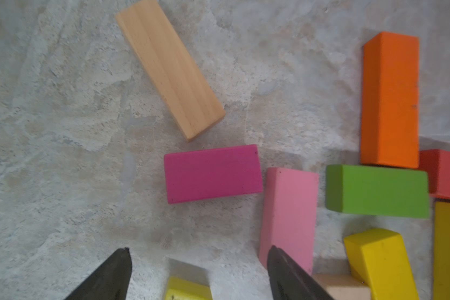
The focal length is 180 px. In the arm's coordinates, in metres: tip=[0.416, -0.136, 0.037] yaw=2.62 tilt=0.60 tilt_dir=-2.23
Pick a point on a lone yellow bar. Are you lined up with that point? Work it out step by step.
Lone yellow bar: pixel (186, 290)
Going straight down, the gripper lands at: (197, 240)
Offset right in the image ~ -0.006 m
Offset up in the image ~ -0.023 m
Image right, in the arm's axes = (cos(yaw), sin(yaw)) = (cos(2.62), sin(2.62)) = (-0.867, 0.498)
Image up, in the arm's axes = (-sin(yaw), cos(yaw)) = (-0.498, -0.867)
Move = offset right * image right + offset up * image up = -0.006 * (-0.867, 0.498) + (-0.023) * (-0.498, -0.867) = (0.017, 0.017) m
New position = tip + move = (0.416, -0.136) + (0.017, 0.017) = (0.433, -0.119) m
Length of the move = sqrt(0.017**2 + 0.017**2) = 0.024 m
Lined up (within 0.02 m)? 0.024 >= 0.02, so no
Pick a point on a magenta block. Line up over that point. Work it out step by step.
Magenta block: pixel (213, 174)
Going straight down, the gripper lands at: (197, 240)
Offset right in the image ~ 0.008 m
Offset up in the image ~ 0.039 m
Image right, in the arm's axes = (cos(yaw), sin(yaw)) = (cos(2.62), sin(2.62)) = (-0.867, 0.498)
Image up, in the arm's axes = (-sin(yaw), cos(yaw)) = (-0.498, -0.867)
Move = offset right * image right + offset up * image up = 0.008 * (-0.867, 0.498) + 0.039 * (-0.498, -0.867) = (-0.026, -0.030) m
New position = tip + move = (0.416, -0.136) + (-0.026, -0.030) = (0.390, -0.166) m
Length of the move = sqrt((-0.026)**2 + (-0.030)**2) = 0.040 m
Lined up already (within 0.02 m)? 0.040 >= 0.02, so no
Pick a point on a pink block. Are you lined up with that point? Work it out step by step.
Pink block: pixel (288, 214)
Going straight down, the gripper lands at: (197, 240)
Offset right in the image ~ 0.054 m
Offset up in the image ~ 0.017 m
Image right, in the arm's axes = (cos(yaw), sin(yaw)) = (cos(2.62), sin(2.62)) = (-0.867, 0.498)
Image up, in the arm's axes = (-sin(yaw), cos(yaw)) = (-0.498, -0.867)
Move = offset right * image right + offset up * image up = 0.054 * (-0.867, 0.498) + 0.017 * (-0.498, -0.867) = (-0.055, 0.012) m
New position = tip + move = (0.416, -0.136) + (-0.055, 0.012) = (0.361, -0.124) m
Length of the move = sqrt((-0.055)**2 + 0.012**2) = 0.056 m
Lined up (within 0.02 m)? 0.056 >= 0.02, so no
